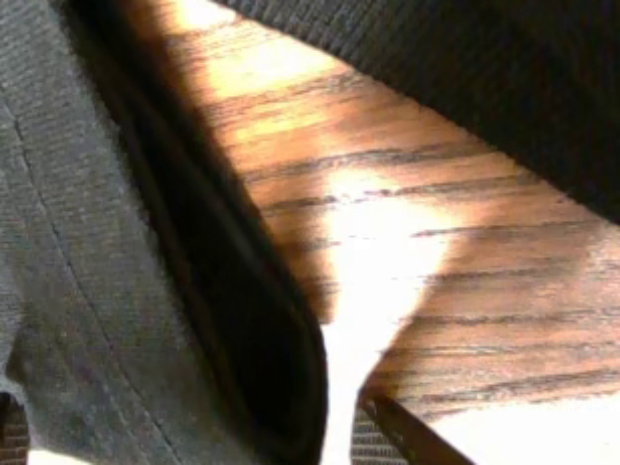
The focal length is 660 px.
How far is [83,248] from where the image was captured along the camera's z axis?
75 mm

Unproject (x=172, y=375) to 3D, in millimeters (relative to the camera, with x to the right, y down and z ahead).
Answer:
(-17, 17, 78)

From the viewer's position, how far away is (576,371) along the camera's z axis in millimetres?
91

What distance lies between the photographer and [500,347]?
90mm

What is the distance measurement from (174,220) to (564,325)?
4.9 centimetres

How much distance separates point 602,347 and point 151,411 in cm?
5.6

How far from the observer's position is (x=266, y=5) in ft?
0.208

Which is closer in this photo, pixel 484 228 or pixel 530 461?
pixel 484 228

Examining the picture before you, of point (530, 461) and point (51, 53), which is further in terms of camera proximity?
point (530, 461)

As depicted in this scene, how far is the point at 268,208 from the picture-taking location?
83 millimetres

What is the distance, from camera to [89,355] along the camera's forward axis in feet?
0.272

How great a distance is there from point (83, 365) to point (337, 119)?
0.046 meters

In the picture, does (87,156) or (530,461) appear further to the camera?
(530,461)

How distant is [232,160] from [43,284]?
0.030 meters

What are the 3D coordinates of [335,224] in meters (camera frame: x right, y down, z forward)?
(0.003, -0.001, 0.083)

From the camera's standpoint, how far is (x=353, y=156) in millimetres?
77

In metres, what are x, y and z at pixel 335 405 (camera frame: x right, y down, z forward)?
(0.003, 0.026, 0.102)

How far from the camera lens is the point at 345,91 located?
73mm

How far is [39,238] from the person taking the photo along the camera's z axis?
7.7cm

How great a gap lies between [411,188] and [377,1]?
2.4 cm
